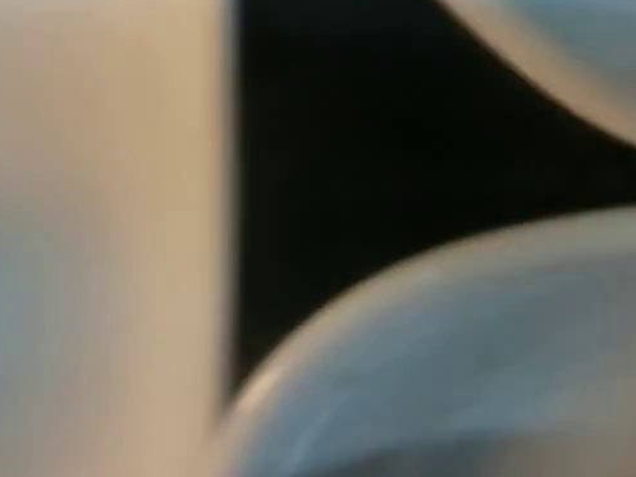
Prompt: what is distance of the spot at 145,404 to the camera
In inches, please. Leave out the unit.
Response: 6.2

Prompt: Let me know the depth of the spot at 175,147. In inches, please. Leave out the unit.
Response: 5.8

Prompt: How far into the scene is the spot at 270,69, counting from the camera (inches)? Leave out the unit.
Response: 5.7

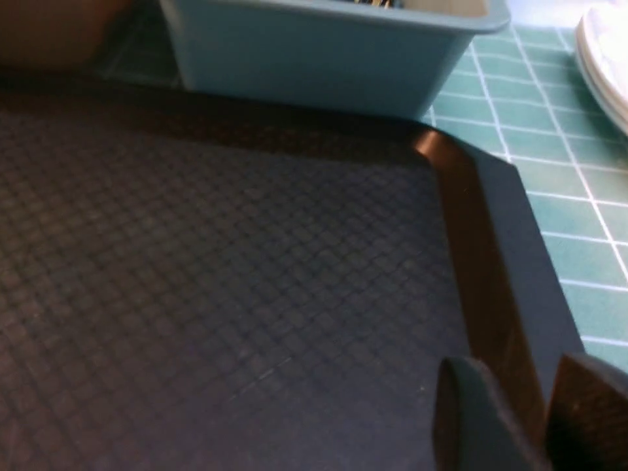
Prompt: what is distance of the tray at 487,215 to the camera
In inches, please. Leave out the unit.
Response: 12.3

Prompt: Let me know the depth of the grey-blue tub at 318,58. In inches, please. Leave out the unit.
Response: 14.6

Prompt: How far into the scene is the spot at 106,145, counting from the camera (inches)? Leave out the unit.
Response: 14.2

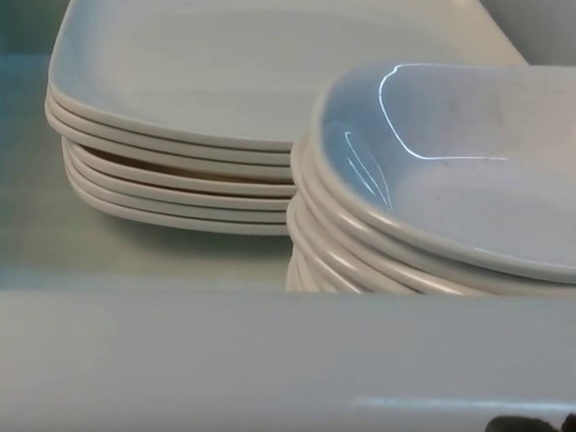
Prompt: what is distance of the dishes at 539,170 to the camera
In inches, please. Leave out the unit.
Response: 11.7

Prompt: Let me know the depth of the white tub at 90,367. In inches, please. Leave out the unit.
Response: 4.8

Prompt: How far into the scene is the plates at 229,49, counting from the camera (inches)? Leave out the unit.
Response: 18.7

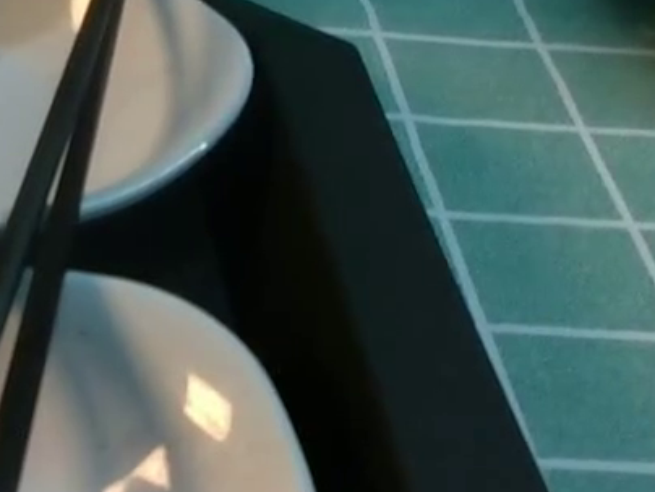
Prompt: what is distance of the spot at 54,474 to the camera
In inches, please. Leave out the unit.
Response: 10.8

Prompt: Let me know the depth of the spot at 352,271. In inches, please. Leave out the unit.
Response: 11.5

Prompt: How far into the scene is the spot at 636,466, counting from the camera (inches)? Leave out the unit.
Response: 12.6

